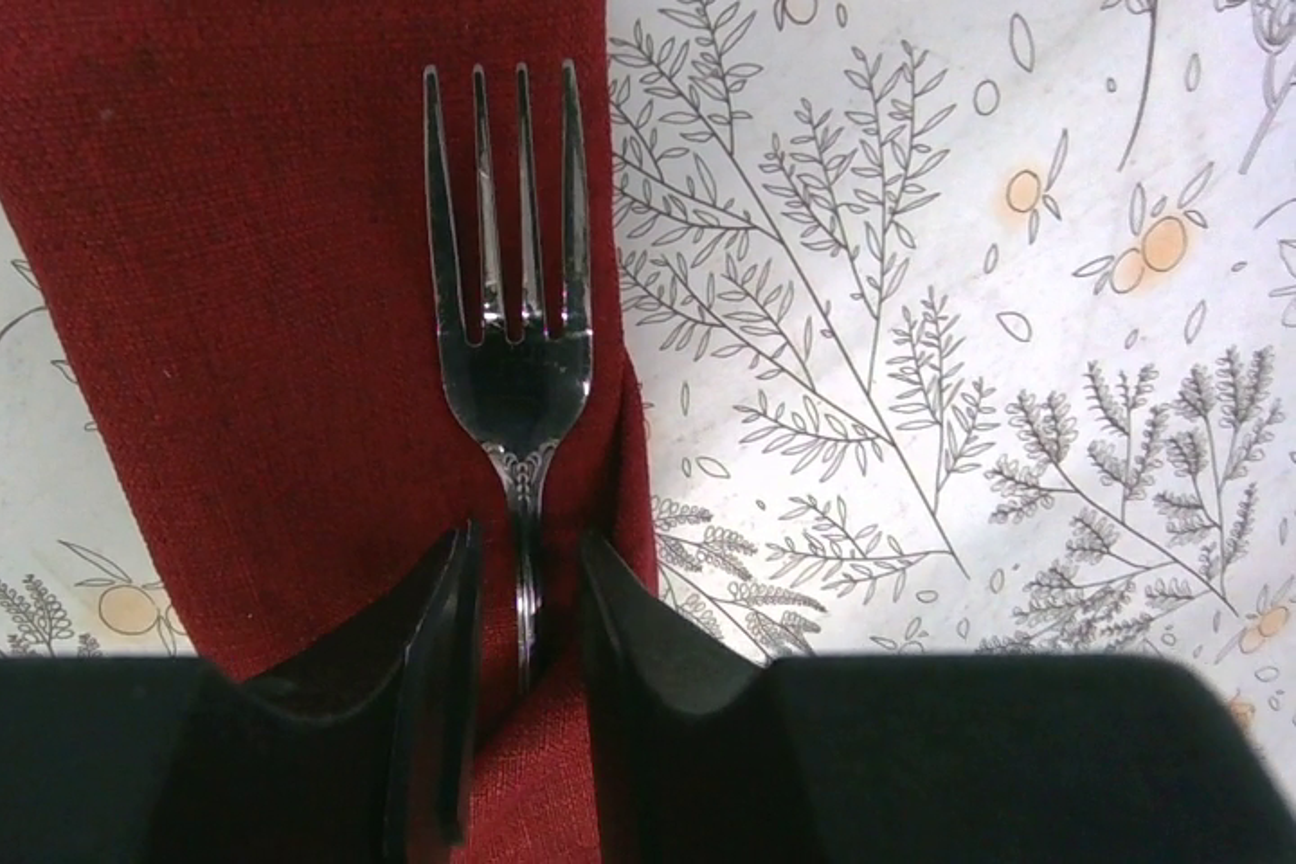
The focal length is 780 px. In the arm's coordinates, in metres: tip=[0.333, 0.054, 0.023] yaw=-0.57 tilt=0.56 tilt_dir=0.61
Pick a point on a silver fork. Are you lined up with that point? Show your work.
Silver fork: at (513, 377)
Going straight down, the gripper lands at: (525, 537)
Error right in the picture: about -0.004 m
Error up in the picture: about 0.033 m
Picture right, in the arm's axes = (cos(yaw), sin(yaw)) = (cos(-0.57), sin(-0.57)) = (0.842, -0.540)
Picture up, in the arm's axes = (-sin(yaw), cos(yaw)) = (0.540, 0.842)
Move = error right * picture right + error up * picture up = -0.004 * (0.842, -0.540) + 0.033 * (0.540, 0.842) = (0.014, 0.030) m
New position = tip + move = (0.333, 0.054) + (0.014, 0.030) = (0.347, 0.084) m
Length of the move = sqrt(0.014^2 + 0.030^2) = 0.033 m
Lined up (within 0.02 m)? 0.033 >= 0.02, so no
